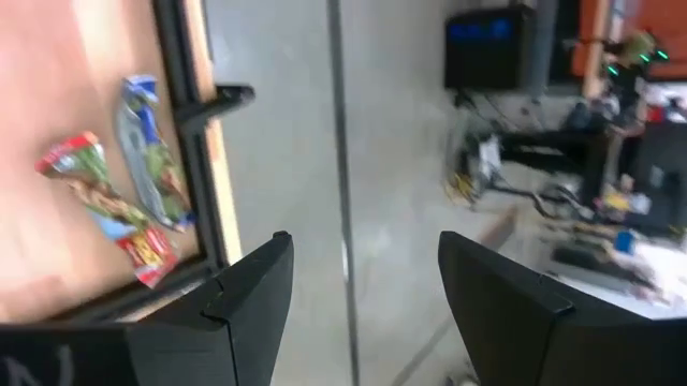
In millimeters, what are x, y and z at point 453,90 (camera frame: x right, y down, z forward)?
(845, -776, 2646)

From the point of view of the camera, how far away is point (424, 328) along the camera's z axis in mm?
3275

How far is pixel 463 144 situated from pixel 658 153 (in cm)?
133.2

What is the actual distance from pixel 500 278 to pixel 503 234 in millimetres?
5043

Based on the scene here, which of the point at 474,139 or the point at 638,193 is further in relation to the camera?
the point at 474,139

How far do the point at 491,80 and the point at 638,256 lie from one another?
362.4 cm

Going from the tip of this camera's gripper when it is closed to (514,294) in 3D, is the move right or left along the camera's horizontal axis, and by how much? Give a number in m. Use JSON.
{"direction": "right", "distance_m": 0.024}

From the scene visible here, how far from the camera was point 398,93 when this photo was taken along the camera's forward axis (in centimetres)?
218.8

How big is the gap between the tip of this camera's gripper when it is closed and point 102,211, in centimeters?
23.9

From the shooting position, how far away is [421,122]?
2.485 m

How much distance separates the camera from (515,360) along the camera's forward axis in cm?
7.0

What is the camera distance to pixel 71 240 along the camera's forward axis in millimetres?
264

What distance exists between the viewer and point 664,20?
91.38 inches

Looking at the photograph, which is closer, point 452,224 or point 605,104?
point 605,104

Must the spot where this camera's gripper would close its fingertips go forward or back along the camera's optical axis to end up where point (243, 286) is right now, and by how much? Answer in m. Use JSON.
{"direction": "back", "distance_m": 0.039}

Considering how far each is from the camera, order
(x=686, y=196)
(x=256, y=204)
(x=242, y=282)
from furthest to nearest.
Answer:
(x=686, y=196) > (x=256, y=204) > (x=242, y=282)

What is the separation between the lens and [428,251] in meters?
3.032

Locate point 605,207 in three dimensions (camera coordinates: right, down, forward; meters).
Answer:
(1.960, 0.110, 2.570)

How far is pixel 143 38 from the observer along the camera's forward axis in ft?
0.896

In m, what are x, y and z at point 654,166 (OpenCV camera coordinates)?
(2.086, -0.174, 2.310)

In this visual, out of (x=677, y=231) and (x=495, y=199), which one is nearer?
(x=677, y=231)

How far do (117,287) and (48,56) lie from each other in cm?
18.4

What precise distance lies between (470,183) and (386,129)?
5.027 feet

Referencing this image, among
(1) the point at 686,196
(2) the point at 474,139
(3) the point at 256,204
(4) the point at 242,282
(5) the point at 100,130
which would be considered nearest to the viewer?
(4) the point at 242,282

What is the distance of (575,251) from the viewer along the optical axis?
16.782 ft

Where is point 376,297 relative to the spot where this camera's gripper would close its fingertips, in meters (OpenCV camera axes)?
(0.234, 0.734, 2.400)

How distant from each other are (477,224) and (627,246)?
82.51 inches
